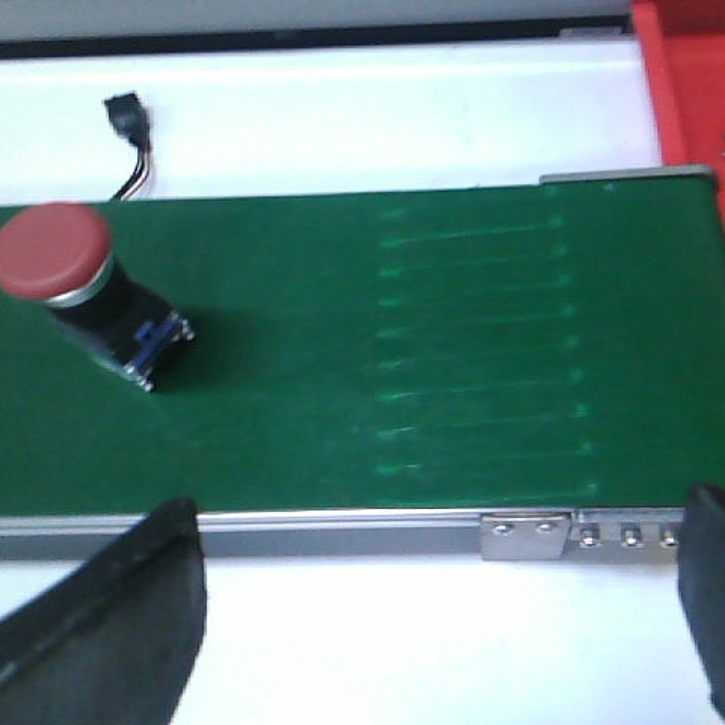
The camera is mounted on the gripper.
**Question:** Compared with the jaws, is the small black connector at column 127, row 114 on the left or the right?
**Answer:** Pretty sure it's left.

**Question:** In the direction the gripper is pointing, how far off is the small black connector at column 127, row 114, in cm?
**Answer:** Looks like 36.5cm.

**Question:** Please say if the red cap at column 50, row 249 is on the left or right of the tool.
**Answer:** Easy: left.

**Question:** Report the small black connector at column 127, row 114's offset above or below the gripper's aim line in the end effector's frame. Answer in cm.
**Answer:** Move the gripper 4.3cm up.

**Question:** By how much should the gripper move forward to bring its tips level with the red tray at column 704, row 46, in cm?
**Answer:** Around 39.6cm to go.

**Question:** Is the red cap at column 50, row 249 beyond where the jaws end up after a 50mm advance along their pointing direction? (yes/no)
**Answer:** yes

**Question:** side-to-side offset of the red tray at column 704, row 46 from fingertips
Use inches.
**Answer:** Something like 6.2in right.

